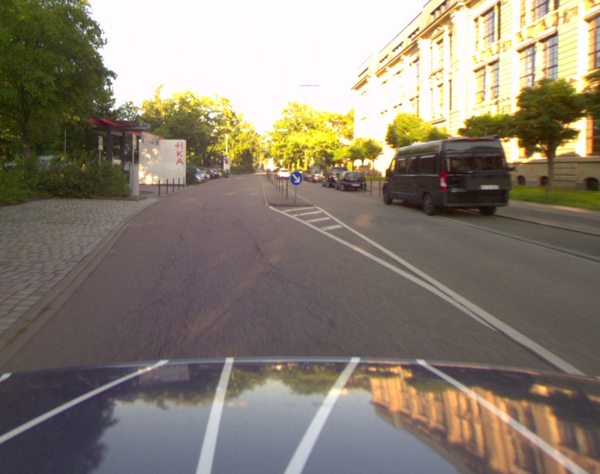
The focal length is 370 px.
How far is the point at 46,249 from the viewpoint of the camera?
7189 millimetres

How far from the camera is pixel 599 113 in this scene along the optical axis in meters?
14.2

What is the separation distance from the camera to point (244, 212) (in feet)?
47.5

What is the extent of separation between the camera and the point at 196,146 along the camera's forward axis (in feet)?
170

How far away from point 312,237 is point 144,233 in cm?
440

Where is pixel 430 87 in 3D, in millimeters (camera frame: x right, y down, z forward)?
(13881, -16412, 41785)

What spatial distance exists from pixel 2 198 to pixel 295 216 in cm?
1112

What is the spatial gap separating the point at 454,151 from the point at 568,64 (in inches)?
740

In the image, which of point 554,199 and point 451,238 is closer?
point 451,238

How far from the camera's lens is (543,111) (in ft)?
58.9

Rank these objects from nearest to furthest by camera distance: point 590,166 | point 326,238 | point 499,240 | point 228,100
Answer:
point 326,238
point 499,240
point 590,166
point 228,100

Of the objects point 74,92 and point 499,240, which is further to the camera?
point 74,92

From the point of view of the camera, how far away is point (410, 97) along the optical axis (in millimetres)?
48184

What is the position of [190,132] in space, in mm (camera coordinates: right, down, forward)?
(-13260, -12407, 41878)

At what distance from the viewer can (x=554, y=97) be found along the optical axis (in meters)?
17.6

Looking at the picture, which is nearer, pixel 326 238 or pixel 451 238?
pixel 326 238

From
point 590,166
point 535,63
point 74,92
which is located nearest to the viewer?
point 74,92

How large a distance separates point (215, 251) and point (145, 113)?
5243 cm

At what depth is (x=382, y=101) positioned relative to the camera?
194 feet

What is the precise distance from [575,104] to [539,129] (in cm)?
172

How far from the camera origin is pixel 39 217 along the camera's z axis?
1132 cm

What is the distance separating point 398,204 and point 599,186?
14.4 m

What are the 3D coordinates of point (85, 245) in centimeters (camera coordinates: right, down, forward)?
(-487, 24, 783)
